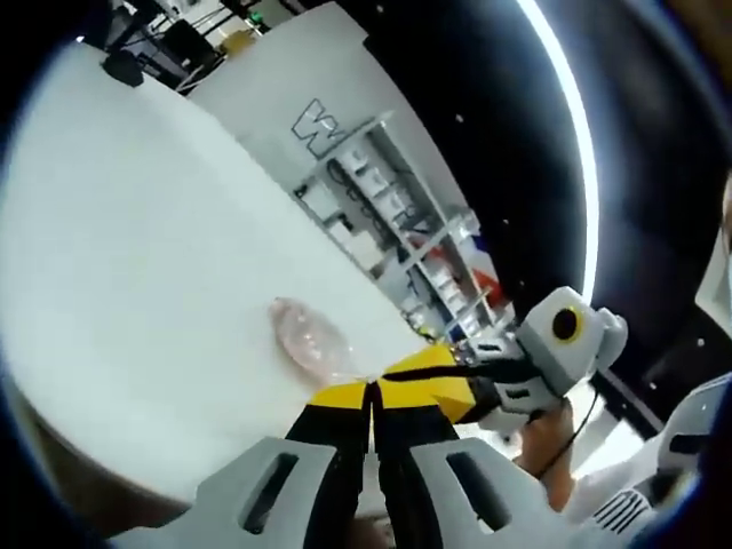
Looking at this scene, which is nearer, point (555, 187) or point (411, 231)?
point (555, 187)

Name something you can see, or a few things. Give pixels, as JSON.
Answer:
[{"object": "white worktop", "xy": [126, 263]}]

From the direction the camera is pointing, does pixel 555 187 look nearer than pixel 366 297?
No

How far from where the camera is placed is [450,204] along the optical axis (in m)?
3.61

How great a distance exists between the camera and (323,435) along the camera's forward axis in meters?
0.06

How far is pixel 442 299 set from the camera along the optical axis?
339.3 centimetres

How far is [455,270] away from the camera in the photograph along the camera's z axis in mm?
3864

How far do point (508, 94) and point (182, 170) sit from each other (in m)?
2.71

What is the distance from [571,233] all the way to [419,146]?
237.4 cm

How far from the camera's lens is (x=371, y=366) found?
0.28m

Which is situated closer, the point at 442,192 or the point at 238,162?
the point at 238,162

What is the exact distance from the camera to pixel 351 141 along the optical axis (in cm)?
201.1

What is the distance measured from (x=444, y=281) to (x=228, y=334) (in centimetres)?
340.3

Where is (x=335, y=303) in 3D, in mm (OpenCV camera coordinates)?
(-54, 45, 372)

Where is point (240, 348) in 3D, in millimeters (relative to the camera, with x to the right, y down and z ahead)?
(-74, 42, 121)

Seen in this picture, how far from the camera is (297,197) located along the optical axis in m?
2.35

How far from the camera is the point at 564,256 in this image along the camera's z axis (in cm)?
271.2

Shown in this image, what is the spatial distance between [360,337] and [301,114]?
275.8cm
